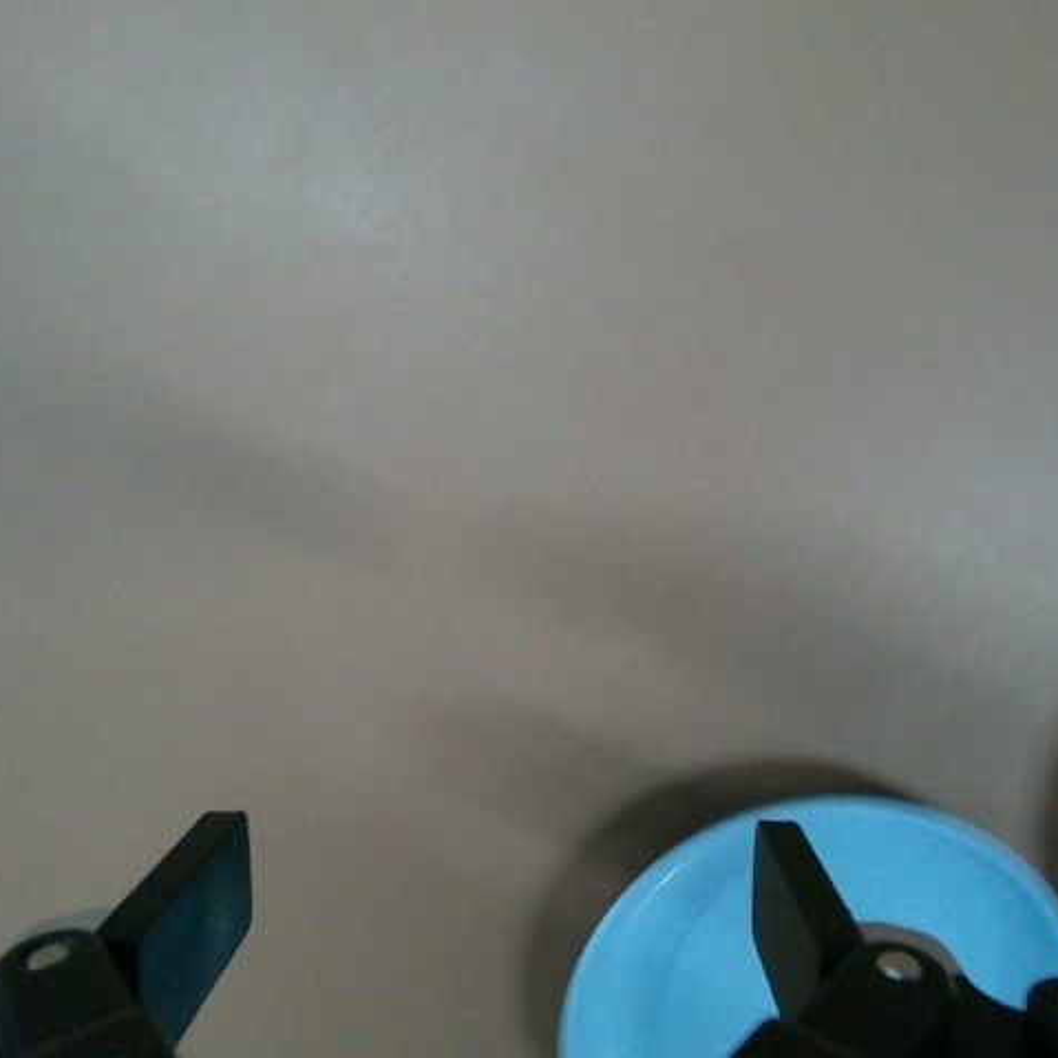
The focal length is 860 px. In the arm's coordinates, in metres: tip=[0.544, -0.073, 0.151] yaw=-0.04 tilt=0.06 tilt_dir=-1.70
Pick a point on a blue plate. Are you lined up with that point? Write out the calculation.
Blue plate: pixel (670, 981)
Going straight down, the gripper lands at: (531, 644)
Gap right in the picture ~ 0.052 m
Gap up in the picture ~ -0.137 m
Picture right, in the arm's axes = (cos(yaw), sin(yaw)) = (cos(-0.04), sin(-0.04)) = (0.999, -0.040)
Picture up, in the arm's axes = (-sin(yaw), cos(yaw)) = (0.040, 0.999)
Move = gap right * picture right + gap up * picture up = 0.052 * (0.999, -0.040) + (-0.137) * (0.040, 0.999) = (0.046, -0.139) m
New position = tip + move = (0.544, -0.073) + (0.046, -0.139) = (0.590, -0.212) m
Length of the move = sqrt(0.046**2 + (-0.139)**2) = 0.146 m
Lined up (within 0.02 m)? 0.146 >= 0.02, so no
